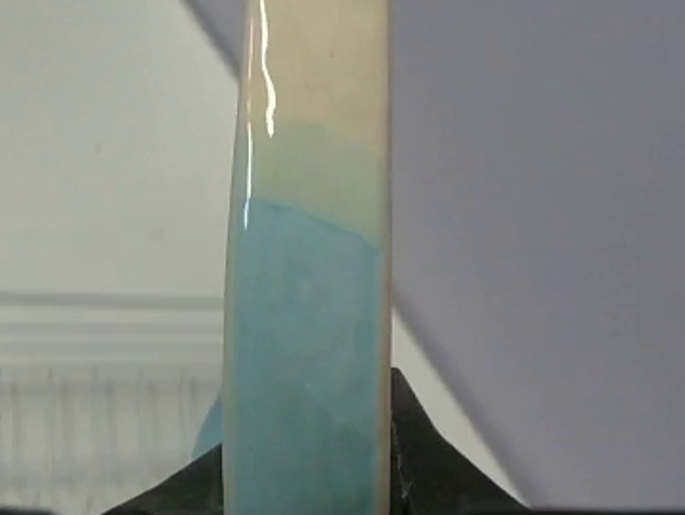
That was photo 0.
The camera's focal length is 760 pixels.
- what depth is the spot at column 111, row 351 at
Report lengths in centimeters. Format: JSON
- {"result_cm": 53.4}
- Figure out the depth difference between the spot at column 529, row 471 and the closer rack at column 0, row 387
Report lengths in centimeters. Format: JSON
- {"result_cm": 13.6}
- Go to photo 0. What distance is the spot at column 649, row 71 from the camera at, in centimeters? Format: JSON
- {"result_cm": 40.8}
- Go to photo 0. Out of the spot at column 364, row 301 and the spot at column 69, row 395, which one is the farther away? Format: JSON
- {"result": "spot at column 69, row 395"}
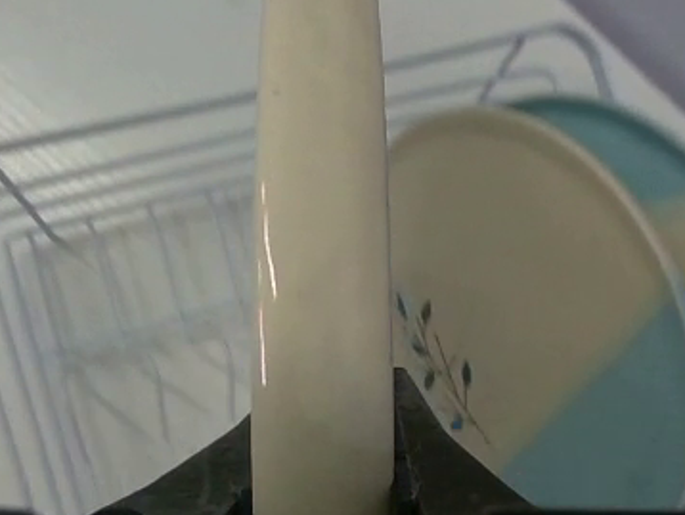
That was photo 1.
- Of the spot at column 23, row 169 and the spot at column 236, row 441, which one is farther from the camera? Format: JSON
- {"result": "spot at column 23, row 169"}
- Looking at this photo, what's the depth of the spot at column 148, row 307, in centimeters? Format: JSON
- {"result_cm": 39.8}
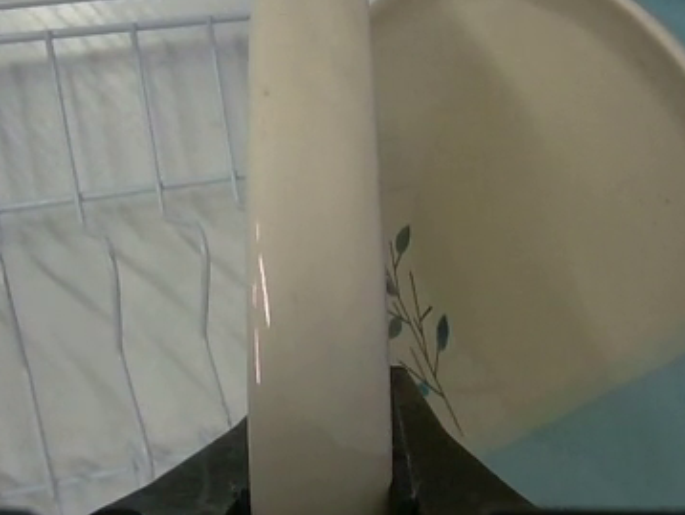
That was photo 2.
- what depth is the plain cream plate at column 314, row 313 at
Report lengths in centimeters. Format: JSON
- {"result_cm": 8.7}
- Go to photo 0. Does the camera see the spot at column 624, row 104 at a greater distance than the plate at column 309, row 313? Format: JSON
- {"result": true}
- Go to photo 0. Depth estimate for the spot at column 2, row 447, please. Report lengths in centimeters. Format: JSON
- {"result_cm": 48.1}
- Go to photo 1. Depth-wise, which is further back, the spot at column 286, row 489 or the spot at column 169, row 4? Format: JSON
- {"result": "spot at column 169, row 4"}
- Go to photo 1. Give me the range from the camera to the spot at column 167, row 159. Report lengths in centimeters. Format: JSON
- {"result_cm": 40.6}
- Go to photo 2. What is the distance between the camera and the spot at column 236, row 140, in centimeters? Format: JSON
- {"result_cm": 32.0}
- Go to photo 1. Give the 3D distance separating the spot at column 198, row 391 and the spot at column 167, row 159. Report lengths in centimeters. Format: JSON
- {"result_cm": 12.4}
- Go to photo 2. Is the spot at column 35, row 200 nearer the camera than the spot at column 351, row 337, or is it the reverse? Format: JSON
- {"result": "spot at column 351, row 337"}
